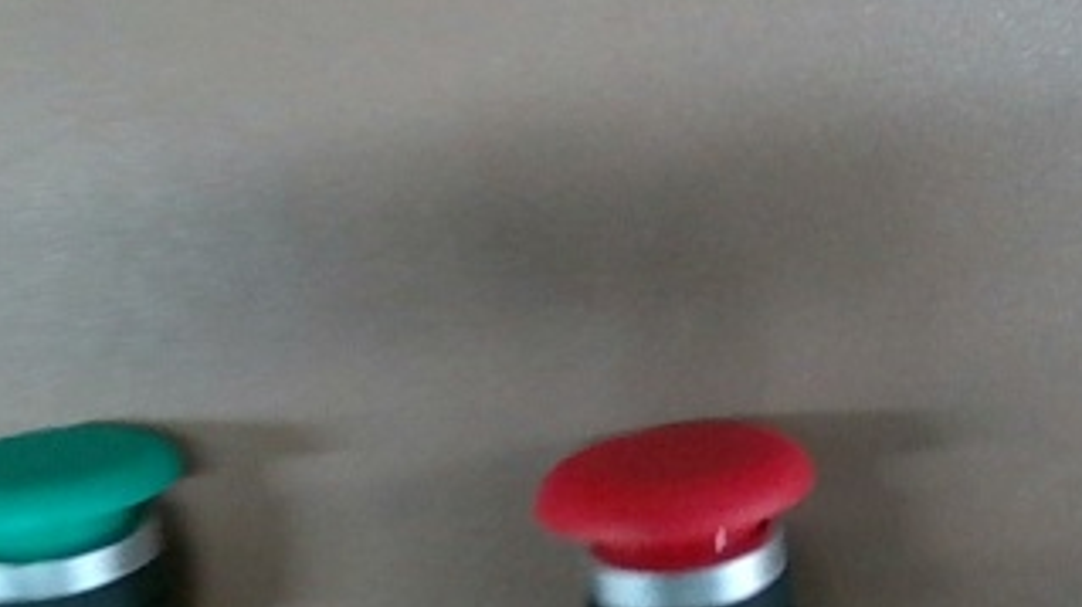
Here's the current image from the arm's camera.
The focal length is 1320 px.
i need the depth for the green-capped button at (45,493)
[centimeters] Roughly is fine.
19 centimeters.
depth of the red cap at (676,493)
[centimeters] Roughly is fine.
18 centimeters.
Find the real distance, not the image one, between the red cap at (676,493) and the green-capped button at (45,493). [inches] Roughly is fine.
4 inches.
